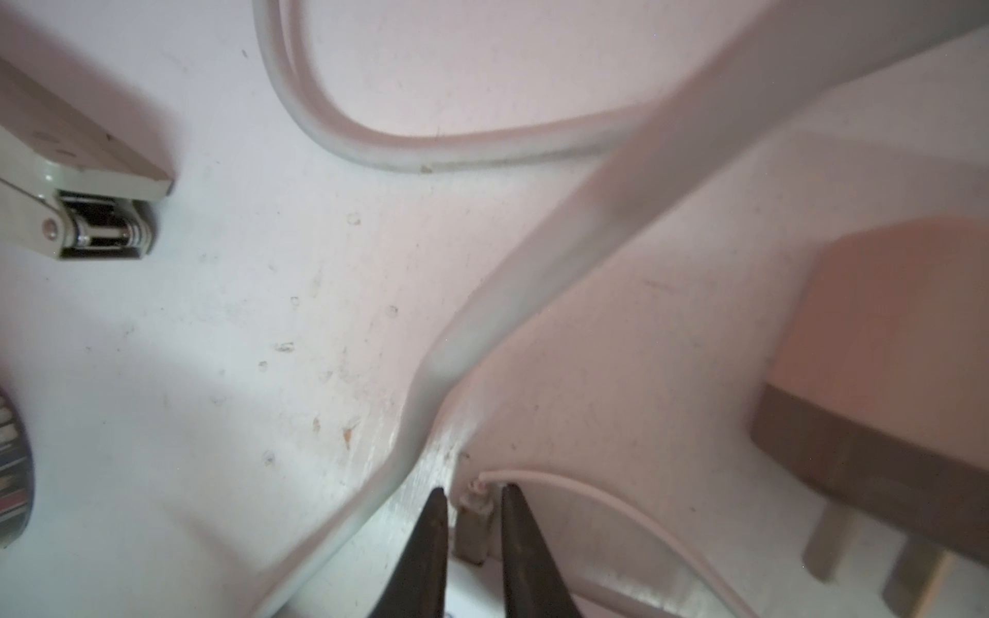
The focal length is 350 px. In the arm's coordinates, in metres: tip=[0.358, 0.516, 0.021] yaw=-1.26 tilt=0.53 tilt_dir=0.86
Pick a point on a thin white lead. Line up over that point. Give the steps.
Thin white lead: pixel (594, 488)
Spot straight below the gripper: (482, 500)
Gap right in the picture ≈ 0.030 m
Gap up in the picture ≈ 0.006 m
Picture right, in the arm's axes = (cos(yaw), sin(yaw)) = (cos(-1.26), sin(-1.26)) = (0.306, -0.952)
Picture up, in the arm's axes = (-sin(yaw), cos(yaw)) = (0.952, 0.306)
Move = gap right × picture right + gap up × picture up = 0.030 × (0.306, -0.952) + 0.006 × (0.952, 0.306) = (0.015, -0.027) m
Target = tip + move = (0.358, 0.516) + (0.015, -0.027) = (0.373, 0.489) m
Length of the move = √(0.015² + (-0.027)²) = 0.031 m
Lined up to begin with (within 0.02 m)? 0.031 ≥ 0.02, so no
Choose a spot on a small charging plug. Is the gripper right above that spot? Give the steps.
Small charging plug: pixel (473, 526)
Spot straight below the gripper: (482, 500)
Gap right in the picture ≈ -0.002 m
Gap up in the picture ≈ -0.008 m
Picture right, in the arm's axes = (cos(yaw), sin(yaw)) = (cos(-1.26), sin(-1.26)) = (0.306, -0.952)
Picture up, in the arm's axes = (-sin(yaw), cos(yaw)) = (0.952, 0.306)
Move = gap right × picture right + gap up × picture up = -0.002 × (0.306, -0.952) + (-0.008) × (0.952, 0.306) = (-0.008, -0.001) m
Target = tip + move = (0.358, 0.516) + (-0.008, -0.001) = (0.350, 0.515) m
Length of the move = √((-0.008)² + (-0.001)²) = 0.008 m
Lined up (within 0.02 m)? 0.008 < 0.02, so yes
